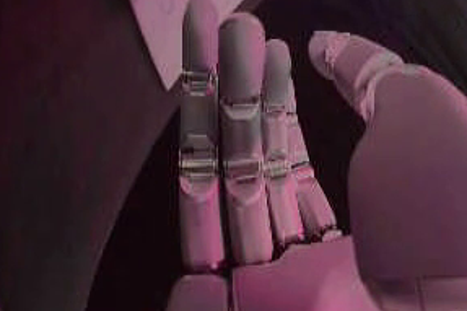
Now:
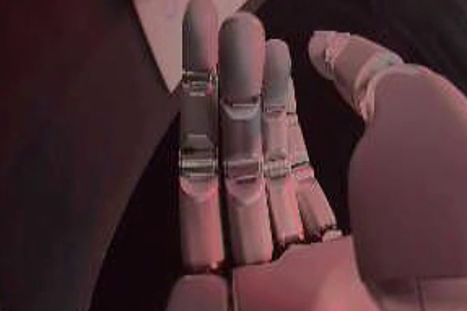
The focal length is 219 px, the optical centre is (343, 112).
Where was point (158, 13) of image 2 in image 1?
[155, 10]
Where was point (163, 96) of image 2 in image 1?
[160, 94]
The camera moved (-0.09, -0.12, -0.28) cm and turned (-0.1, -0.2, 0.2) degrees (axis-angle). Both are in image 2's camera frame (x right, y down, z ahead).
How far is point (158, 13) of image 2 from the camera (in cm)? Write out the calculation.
Same point in image 1: (155, 10)
Lens distortion: too large to triangulate
Depth by eye ≈ 12.0 cm
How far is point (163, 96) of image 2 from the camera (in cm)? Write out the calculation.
Same point in image 1: (160, 94)
Lens distortion: too large to triangulate
Depth by eye ≈ 19.1 cm
